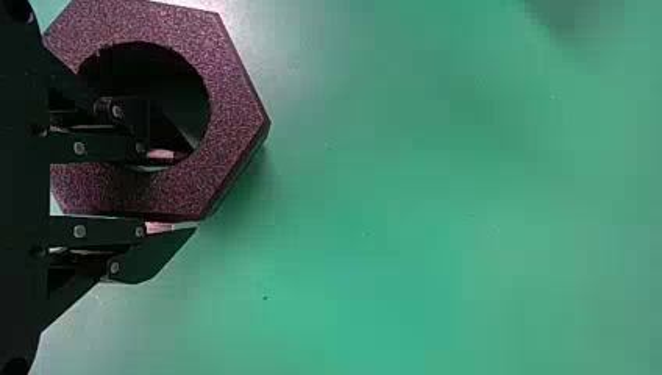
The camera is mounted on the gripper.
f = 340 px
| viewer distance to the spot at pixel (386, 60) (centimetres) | 23 |
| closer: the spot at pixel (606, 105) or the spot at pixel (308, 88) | spot at pixel (308, 88) |
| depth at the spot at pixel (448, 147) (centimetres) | 24 |
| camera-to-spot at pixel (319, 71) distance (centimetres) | 21 |
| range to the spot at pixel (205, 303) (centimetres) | 19 |
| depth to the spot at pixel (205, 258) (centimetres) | 19 |
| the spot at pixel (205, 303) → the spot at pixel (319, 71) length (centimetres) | 16 |
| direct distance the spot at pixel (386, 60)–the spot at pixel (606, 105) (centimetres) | 20 |
